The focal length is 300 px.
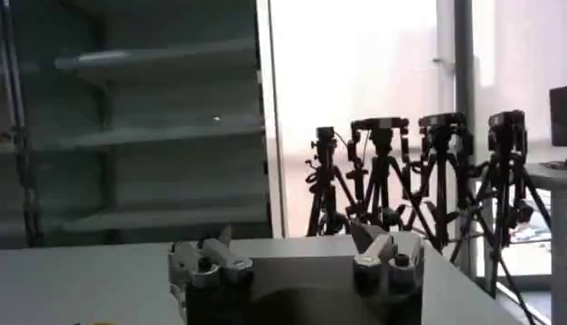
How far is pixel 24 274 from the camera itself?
581 mm

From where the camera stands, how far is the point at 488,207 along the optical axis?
1.335 m

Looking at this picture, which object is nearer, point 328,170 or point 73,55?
point 328,170

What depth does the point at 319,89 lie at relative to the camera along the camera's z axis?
171.1 cm

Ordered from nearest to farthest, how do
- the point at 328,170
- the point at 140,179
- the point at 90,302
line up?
1. the point at 90,302
2. the point at 328,170
3. the point at 140,179

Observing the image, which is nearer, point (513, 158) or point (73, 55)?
point (513, 158)

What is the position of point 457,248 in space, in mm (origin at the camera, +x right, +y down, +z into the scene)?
(911, 452, 1540)

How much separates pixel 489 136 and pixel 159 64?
60.66 inches

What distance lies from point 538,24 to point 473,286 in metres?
1.944

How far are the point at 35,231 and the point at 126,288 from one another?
3.259 ft

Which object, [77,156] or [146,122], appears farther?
[146,122]

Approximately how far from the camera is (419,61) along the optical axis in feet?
5.598

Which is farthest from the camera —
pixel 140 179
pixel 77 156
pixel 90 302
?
pixel 140 179

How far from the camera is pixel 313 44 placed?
1697 mm

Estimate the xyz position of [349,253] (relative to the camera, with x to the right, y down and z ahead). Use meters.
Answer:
(0.127, 0.174, 0.570)

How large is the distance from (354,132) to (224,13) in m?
0.938

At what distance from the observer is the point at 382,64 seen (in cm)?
171.0

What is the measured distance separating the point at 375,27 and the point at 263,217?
4.101ft

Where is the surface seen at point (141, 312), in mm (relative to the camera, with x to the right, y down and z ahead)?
(-198, 210, 413)

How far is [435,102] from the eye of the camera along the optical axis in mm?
1724

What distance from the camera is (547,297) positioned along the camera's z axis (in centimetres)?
169.6

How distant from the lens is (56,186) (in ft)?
4.201

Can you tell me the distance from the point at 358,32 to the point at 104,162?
155.9 centimetres
